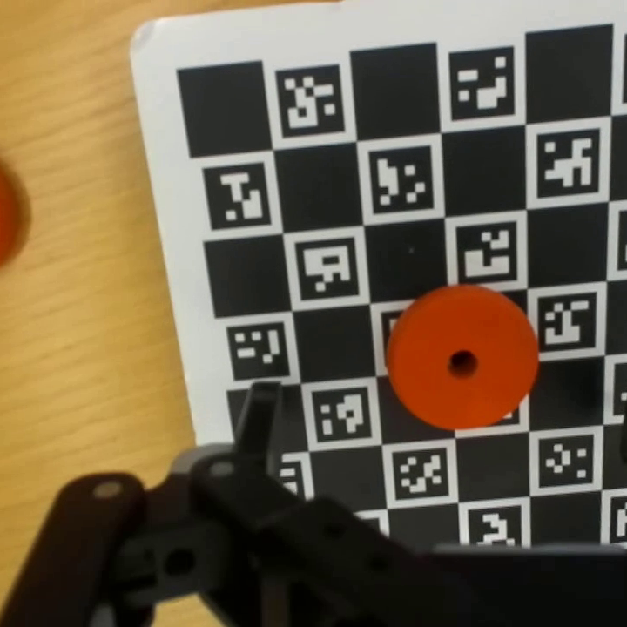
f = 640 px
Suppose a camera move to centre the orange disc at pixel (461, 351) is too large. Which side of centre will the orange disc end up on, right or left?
Left
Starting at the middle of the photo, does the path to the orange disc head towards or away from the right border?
Towards
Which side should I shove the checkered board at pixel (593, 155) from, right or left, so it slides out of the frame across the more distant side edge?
Right
